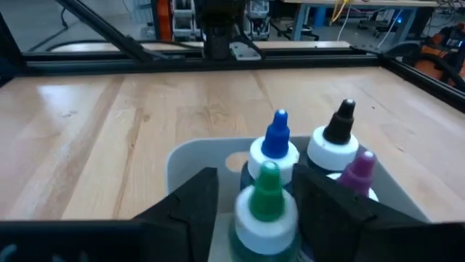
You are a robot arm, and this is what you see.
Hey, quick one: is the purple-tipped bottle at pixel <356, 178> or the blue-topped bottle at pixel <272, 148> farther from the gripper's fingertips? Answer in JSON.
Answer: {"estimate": "purple-tipped bottle"}
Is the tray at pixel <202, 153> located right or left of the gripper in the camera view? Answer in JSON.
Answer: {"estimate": "left"}
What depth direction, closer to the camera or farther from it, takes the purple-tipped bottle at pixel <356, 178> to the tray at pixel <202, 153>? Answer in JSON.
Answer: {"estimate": "farther"}
